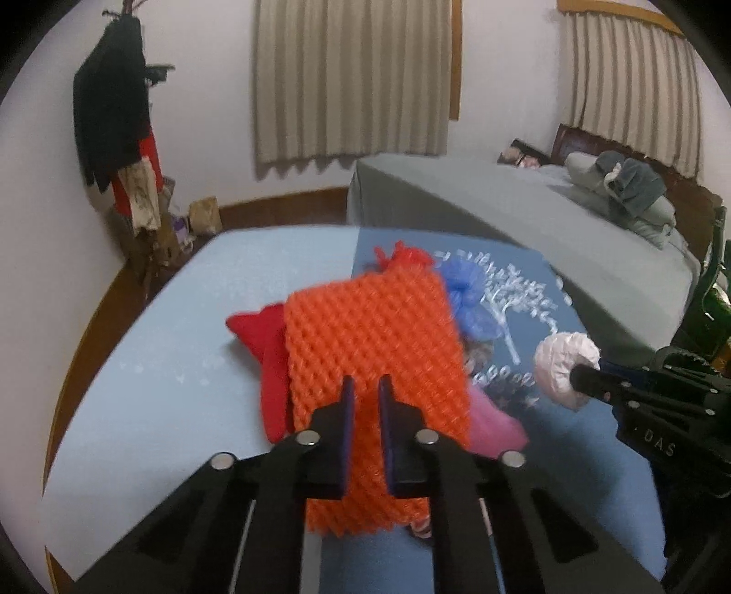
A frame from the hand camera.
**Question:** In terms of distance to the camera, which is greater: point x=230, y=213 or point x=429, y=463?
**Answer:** point x=230, y=213

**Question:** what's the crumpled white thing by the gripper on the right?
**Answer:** It looks like a crumpled ball of white paper or plastic.

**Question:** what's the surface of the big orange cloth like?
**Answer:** It has a bumpty, shaggy texture with rows of little tufts.

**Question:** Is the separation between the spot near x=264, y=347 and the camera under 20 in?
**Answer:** yes

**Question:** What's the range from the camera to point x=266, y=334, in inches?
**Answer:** 7.2 in

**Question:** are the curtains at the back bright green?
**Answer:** No, they're beige.

